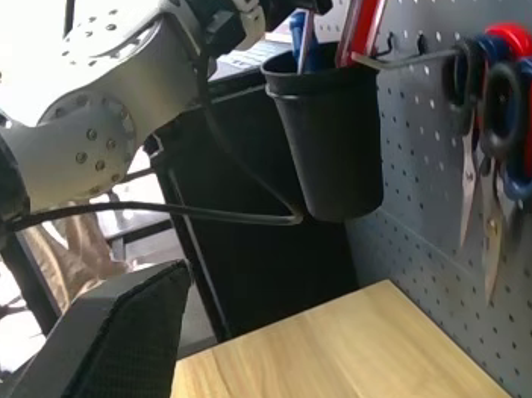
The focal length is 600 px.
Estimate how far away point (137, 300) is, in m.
0.08
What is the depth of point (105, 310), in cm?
7.7
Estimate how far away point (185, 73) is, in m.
0.30
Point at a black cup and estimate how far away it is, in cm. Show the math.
Location: (329, 105)
Edge pixels: (289, 146), (378, 115)
Apparent size = sqrt((378 - 289)**2 + (146 - 115)**2) = 94 px
Actual size ~ 6.3 cm
Distance = focal length * actual size / apparent size = 600 * 6.3 / 94 = 40.2 cm
